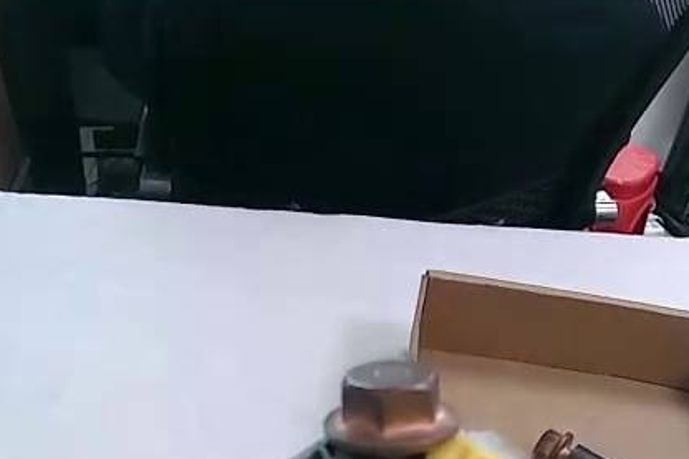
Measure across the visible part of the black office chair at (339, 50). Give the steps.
Real span ≈ 48.1 cm
Endpoints: (101, 35), (670, 73)
Apparent span = √((670 − 101)² + (73 − 35)²) = 570 px
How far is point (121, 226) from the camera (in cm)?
41.5
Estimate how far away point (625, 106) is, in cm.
67.3
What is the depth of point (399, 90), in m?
0.59
